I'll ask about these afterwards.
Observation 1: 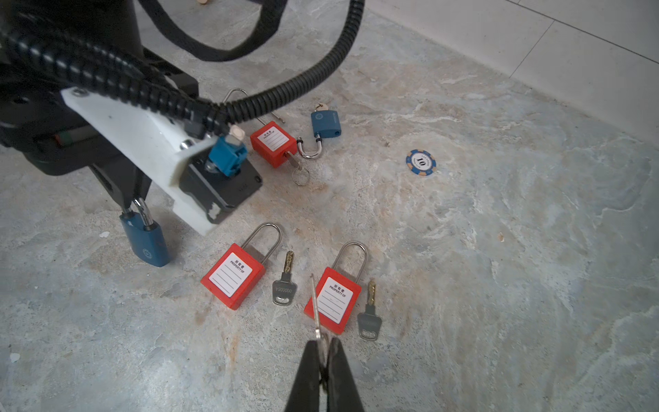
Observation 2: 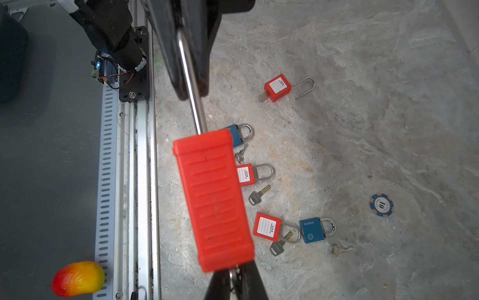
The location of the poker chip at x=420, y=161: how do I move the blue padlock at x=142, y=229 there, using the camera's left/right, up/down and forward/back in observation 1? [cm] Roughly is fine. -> 29 cm right, 8 cm up, 11 cm forward
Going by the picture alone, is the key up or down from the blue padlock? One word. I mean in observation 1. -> Down
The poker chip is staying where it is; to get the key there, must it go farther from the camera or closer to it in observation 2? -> Farther
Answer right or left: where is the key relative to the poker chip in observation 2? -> Left
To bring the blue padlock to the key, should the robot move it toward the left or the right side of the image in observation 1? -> Right
